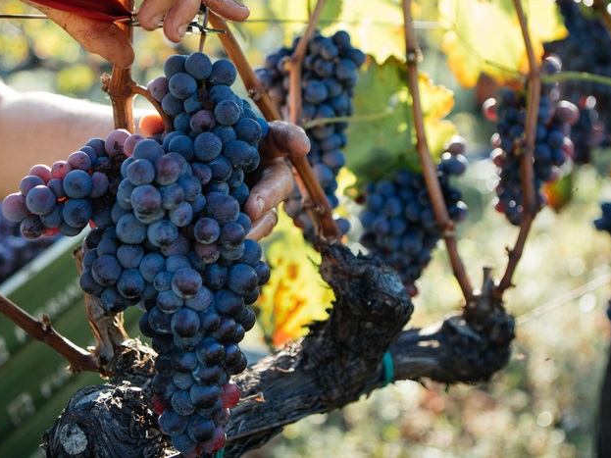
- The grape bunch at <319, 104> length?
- roughly 17.6cm
